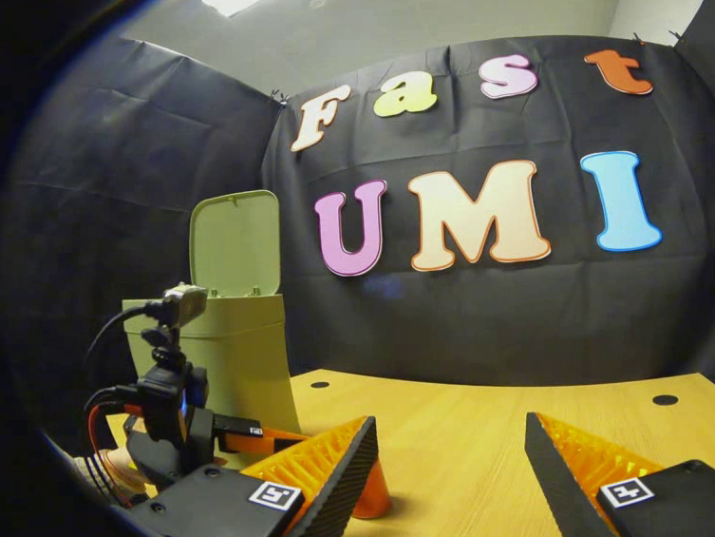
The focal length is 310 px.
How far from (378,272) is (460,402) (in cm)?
48.3

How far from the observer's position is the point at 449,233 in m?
0.78

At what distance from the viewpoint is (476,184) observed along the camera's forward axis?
2.445 ft

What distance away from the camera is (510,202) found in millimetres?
682

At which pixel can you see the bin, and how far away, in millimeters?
(234,351), 335 millimeters

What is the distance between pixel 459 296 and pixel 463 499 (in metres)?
0.58

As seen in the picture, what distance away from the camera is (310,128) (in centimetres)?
120.9

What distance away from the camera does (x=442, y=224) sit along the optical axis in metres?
0.79

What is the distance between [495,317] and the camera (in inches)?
27.07

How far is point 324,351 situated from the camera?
41.25 inches

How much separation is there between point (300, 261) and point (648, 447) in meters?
1.17

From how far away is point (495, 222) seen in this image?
27.73 inches

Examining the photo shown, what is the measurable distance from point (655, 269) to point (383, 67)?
1.33 m

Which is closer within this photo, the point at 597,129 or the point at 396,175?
the point at 597,129

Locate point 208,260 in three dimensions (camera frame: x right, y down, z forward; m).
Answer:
(-0.273, -0.019, 0.491)

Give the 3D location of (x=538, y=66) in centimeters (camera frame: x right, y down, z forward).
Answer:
(51.3, -79.9, 65.0)

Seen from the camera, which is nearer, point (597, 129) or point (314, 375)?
point (597, 129)

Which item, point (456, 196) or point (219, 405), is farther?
point (456, 196)
